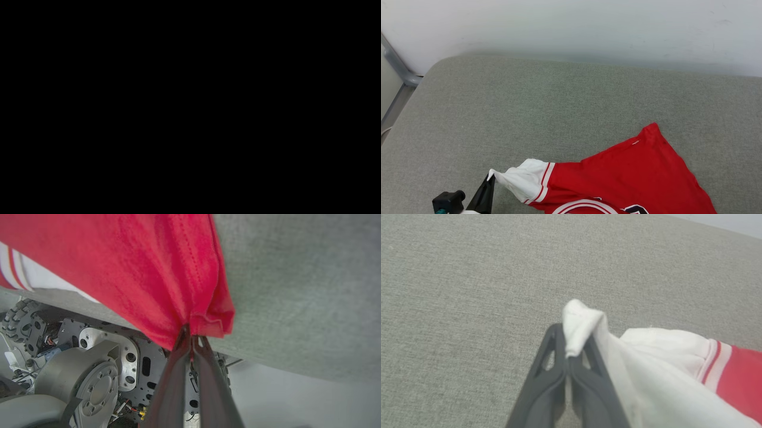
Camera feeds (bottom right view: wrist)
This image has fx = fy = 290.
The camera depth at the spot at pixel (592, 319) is 0.093 m.
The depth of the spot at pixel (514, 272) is 0.269 m.
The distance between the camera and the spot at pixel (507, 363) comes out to 0.206 m.
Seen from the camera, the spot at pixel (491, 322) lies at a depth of 0.225 m.
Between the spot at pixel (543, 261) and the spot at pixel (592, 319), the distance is 0.208 m.
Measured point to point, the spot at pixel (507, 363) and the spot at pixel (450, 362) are 0.038 m apart.
